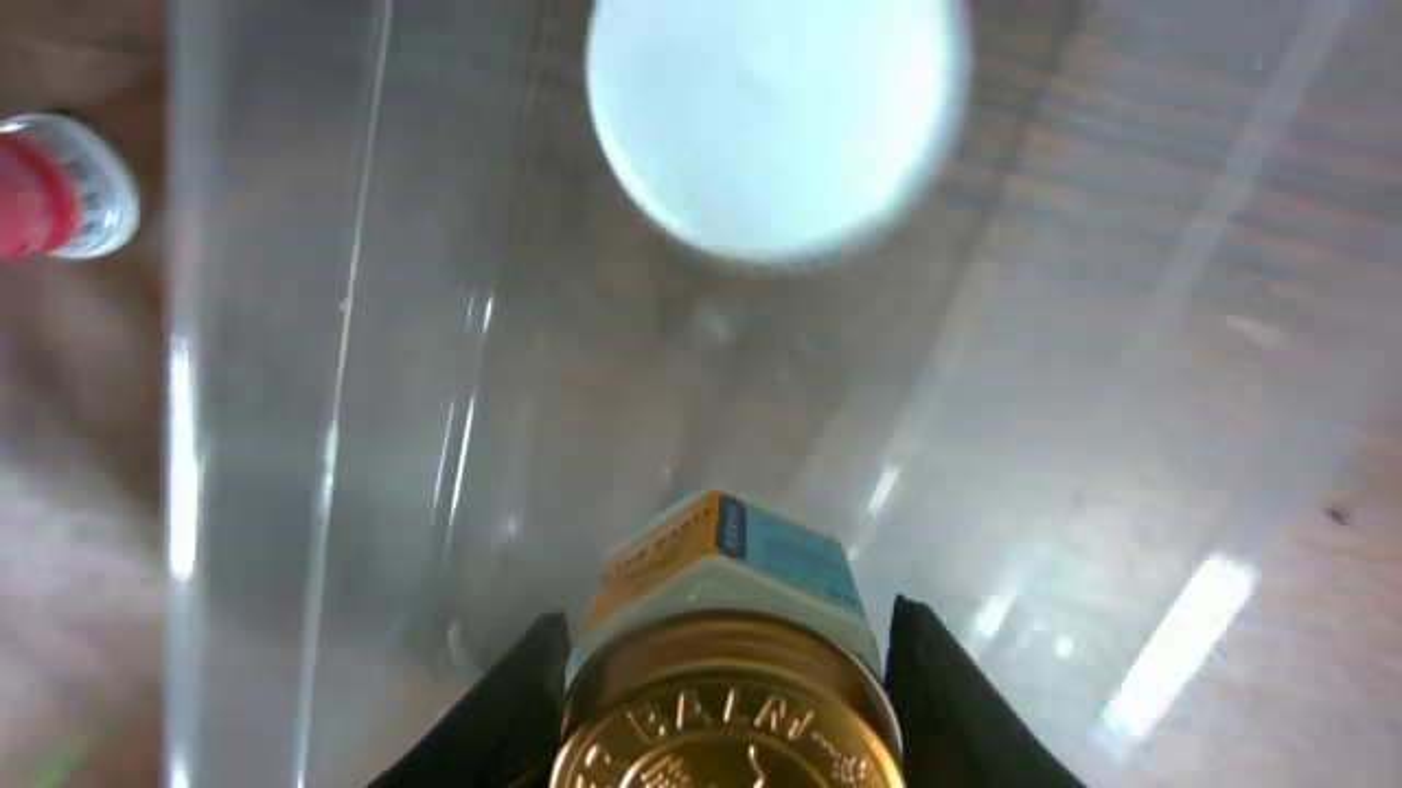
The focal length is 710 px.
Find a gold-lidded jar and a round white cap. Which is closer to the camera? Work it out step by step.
Gold-lidded jar: at (728, 734), depth ≈ 6.9 cm
Round white cap: at (778, 110), depth ≈ 16.3 cm
Comparison: 6.9 < 16.3
Closer to the camera: gold-lidded jar
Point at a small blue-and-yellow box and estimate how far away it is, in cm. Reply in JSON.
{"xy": [745, 557], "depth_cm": 8.4}
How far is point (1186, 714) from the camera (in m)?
0.217
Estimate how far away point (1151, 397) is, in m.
0.182
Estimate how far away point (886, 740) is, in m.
0.070
